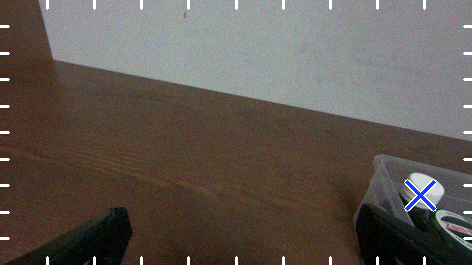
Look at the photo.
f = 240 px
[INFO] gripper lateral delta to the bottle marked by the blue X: 7 inches right
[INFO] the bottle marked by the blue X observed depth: 9 inches
